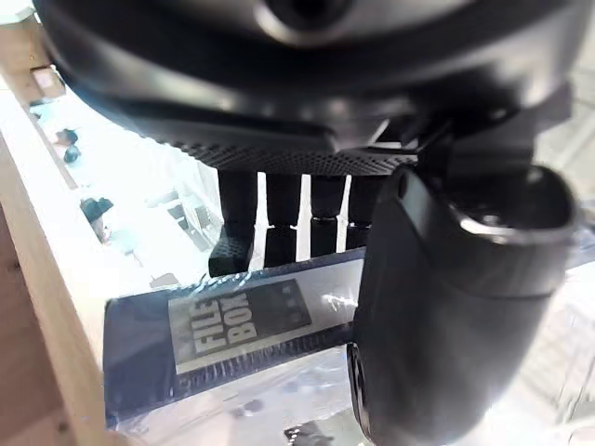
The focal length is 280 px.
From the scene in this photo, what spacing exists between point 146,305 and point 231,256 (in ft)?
0.14

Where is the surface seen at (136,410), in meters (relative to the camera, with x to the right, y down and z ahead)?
(-0.040, 0.040, 0.064)

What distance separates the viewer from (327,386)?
0.09 meters

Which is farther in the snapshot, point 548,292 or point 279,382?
point 279,382

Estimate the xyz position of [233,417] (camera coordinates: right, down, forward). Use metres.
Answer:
(-0.023, 0.054, 0.083)

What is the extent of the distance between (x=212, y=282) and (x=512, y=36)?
87 millimetres

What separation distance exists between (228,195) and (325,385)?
0.09 m

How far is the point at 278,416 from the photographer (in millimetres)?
93

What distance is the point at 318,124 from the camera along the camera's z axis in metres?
0.05

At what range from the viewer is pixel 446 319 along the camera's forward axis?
0.04 metres

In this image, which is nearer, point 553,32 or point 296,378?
point 553,32

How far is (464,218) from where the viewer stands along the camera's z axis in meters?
0.04

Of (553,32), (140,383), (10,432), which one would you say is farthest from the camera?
(10,432)

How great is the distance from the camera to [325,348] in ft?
0.25

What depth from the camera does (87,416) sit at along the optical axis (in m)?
0.12

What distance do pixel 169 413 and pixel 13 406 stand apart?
117mm

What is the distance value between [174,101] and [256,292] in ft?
0.18

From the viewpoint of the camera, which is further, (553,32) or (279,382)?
(279,382)

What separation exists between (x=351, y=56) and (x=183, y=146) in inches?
1.67

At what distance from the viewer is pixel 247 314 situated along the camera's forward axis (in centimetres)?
8.0

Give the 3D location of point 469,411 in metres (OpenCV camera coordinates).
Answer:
(0.031, 0.034, 0.054)

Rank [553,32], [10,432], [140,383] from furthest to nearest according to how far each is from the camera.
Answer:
[10,432], [140,383], [553,32]

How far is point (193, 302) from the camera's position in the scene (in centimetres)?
8.1
